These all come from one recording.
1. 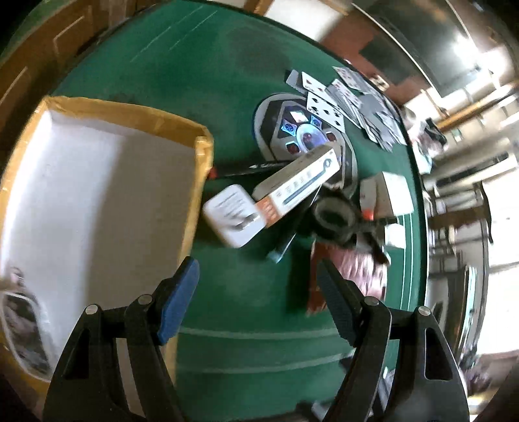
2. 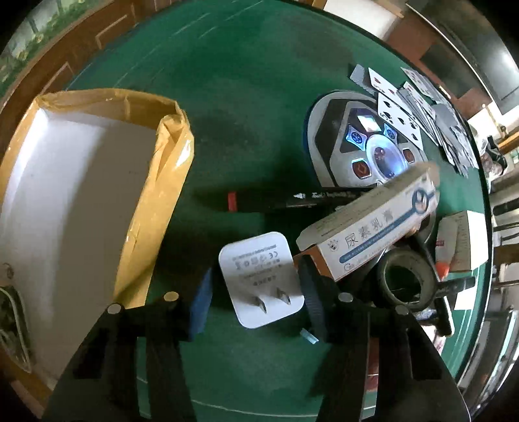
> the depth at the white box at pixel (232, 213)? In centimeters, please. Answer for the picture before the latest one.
Around 17.4 cm.
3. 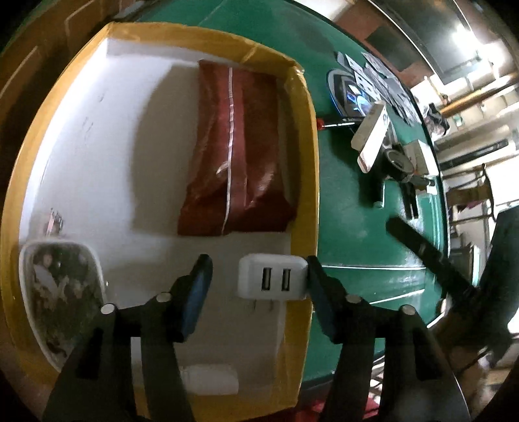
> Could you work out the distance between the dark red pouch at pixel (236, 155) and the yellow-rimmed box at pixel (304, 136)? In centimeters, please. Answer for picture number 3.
Around 6.1 cm.
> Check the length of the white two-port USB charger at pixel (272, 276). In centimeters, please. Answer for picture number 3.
Around 3.7 cm.
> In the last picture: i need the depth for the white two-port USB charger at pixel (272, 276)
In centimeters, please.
Around 10.3 cm.
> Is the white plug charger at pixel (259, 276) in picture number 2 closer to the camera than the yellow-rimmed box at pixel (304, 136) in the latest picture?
Yep.
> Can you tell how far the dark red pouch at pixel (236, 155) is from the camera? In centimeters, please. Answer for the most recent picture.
Around 13.2 cm.
